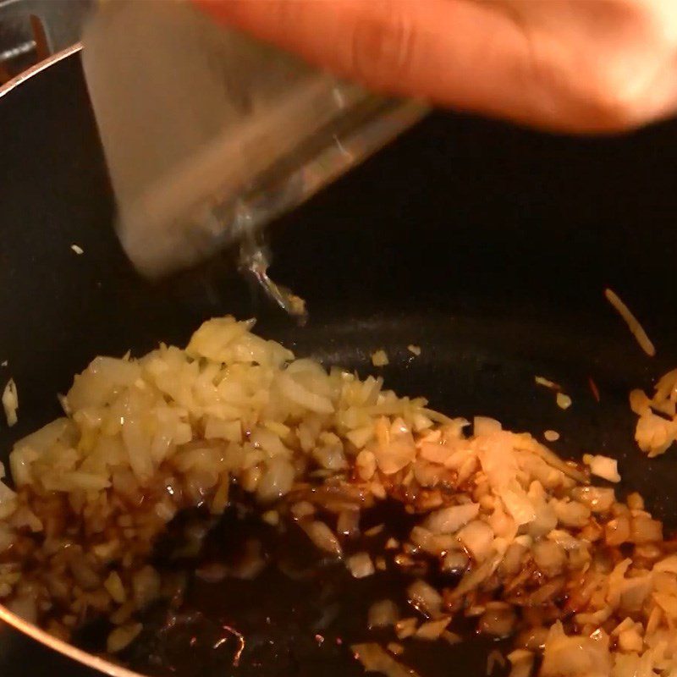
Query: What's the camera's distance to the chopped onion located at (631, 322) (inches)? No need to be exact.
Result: ~15 in
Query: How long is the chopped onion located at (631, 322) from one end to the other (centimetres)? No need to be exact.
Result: ~2 cm
